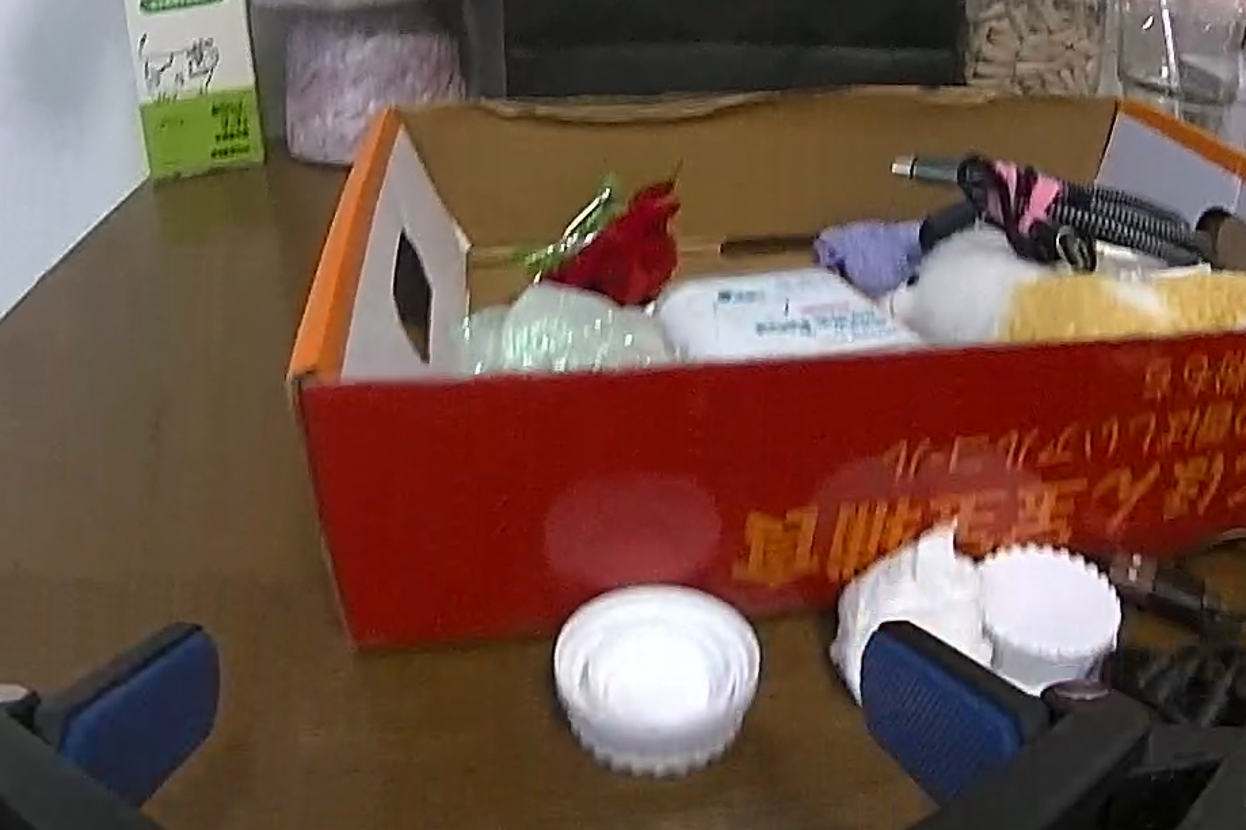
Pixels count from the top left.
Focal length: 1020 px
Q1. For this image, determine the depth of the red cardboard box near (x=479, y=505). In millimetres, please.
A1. 203 millimetres

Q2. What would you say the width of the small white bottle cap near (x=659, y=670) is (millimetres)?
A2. 40 millimetres

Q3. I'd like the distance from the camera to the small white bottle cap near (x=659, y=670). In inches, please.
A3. 7.7 inches

